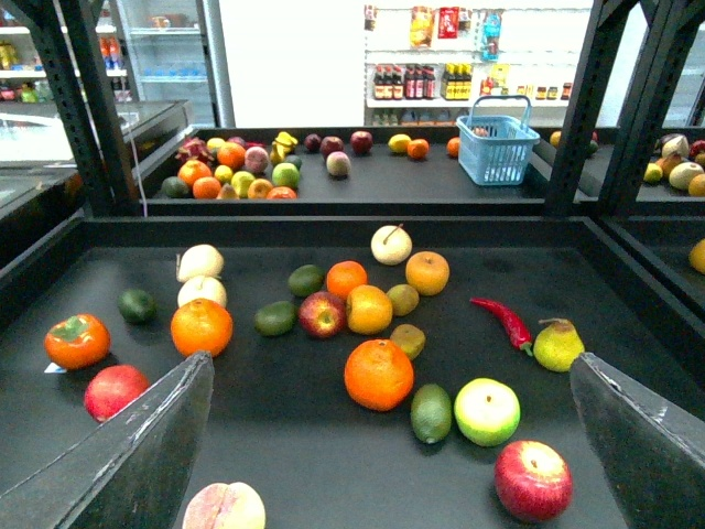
What is the distance between the camera and point <305, 284>?
Answer: 86.2 centimetres.
Say which is more distant from the camera: point <139, 314> or point <141, 212>.
Answer: Point <141, 212>.
how far away is point <267, 449> from the camera in this shot
Answer: 57.6 centimetres.
Kindly provide the distance between point <141, 212> and point <267, 449>.
Answer: 73.7 centimetres.
For the log: distance between point <139, 314> and point <291, 185>?
Answer: 74.0 centimetres.
For this image, determine the depth of point <199, 322>.
Answer: 68.4 centimetres.
